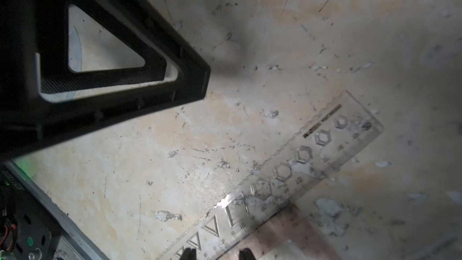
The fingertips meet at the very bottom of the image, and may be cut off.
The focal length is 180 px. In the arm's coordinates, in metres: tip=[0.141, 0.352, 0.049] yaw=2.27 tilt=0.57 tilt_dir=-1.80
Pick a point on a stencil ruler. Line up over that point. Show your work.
Stencil ruler: at (344, 127)
Where the gripper would land: (235, 227)
Error right in the picture ≈ 0.067 m
Error up in the picture ≈ 0.067 m
Picture right, in the arm's axes = (cos(yaw), sin(yaw)) = (cos(2.27), sin(2.27)) = (-0.644, 0.765)
Picture up, in the arm's axes = (-sin(yaw), cos(yaw)) = (-0.765, -0.644)
Move = error right × picture right + error up × picture up = 0.067 × (-0.644, 0.765) + 0.067 × (-0.765, -0.644) = (-0.094, 0.008) m
Goal = tip + move = (0.141, 0.352) + (-0.094, 0.008) = (0.047, 0.360) m
Distance to move = √((-0.094)² + 0.008²) = 0.094 m
Lined up already (within 0.02 m)? 0.094 ≥ 0.02, so no
